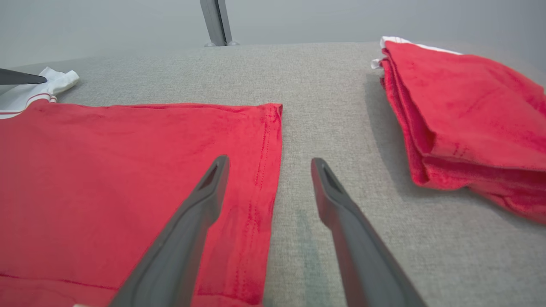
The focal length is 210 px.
In this picture, how far from the camera is pixel (423, 277)? Tell me briefly.
Answer: The distance from the camera to pixel (423, 277) is 12.2 cm.
I'd like to know the distance between pixel (261, 95) and pixel (433, 248). Tell me briefly.
Answer: Taking depth into account, pixel (261, 95) and pixel (433, 248) are 19.6 cm apart.
What's the extra depth of pixel (280, 18) beyond pixel (410, 198)? Tell me briefly.
Answer: The range offset of pixel (280, 18) beyond pixel (410, 198) is 39.8 cm.
I'm trying to figure out if pixel (261, 95) or pixel (433, 248) is closer to the camera. Which? Tell me briefly.
Answer: The nearer to the camera, of pixel (261, 95) and pixel (433, 248), is pixel (433, 248).
Order pixel (355, 97) and pixel (73, 202) by distance to the camera: which is closest? Tell me briefly.
Answer: In the depth comparison of pixel (355, 97) and pixel (73, 202), the closer one is pixel (73, 202).
Give the 3D distance separating pixel (280, 18) and pixel (410, 198). Tell me briefly.
Answer: The straight-line distance between pixel (280, 18) and pixel (410, 198) is 56.1 cm.
